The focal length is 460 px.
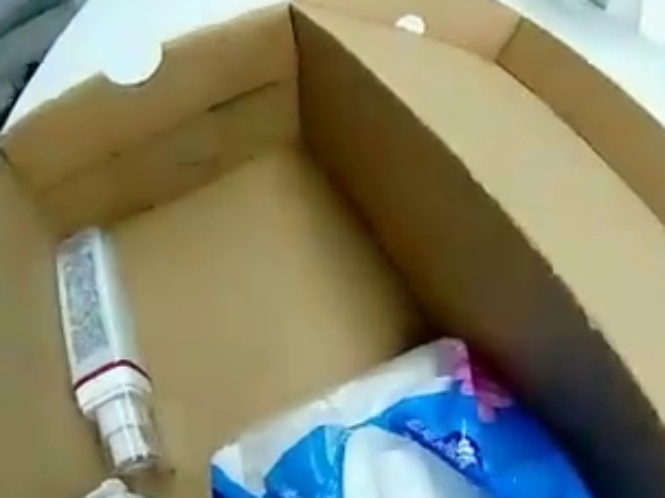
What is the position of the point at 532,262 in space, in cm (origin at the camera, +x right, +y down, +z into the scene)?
(4.9, 0.2, 10.7)

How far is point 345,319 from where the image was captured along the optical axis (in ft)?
0.635

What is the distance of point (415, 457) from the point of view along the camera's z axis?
113 mm

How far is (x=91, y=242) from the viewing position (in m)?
0.198

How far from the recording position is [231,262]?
217 millimetres

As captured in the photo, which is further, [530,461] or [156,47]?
[156,47]

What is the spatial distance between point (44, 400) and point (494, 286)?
6.10 inches

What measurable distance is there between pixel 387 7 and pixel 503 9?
82 mm

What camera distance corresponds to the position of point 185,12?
0.427 metres

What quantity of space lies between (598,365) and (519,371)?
0.037 metres

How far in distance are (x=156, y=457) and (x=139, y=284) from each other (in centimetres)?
9.0

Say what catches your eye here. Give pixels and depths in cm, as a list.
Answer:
- box (224, 279): 21.0 cm

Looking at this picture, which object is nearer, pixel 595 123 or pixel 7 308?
pixel 7 308

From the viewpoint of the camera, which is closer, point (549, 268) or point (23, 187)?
point (549, 268)

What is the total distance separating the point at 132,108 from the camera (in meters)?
0.195

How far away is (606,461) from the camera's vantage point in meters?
0.095

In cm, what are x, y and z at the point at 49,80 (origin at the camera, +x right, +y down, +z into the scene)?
(-28.8, -18.5, 38.8)

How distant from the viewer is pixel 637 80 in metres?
0.310
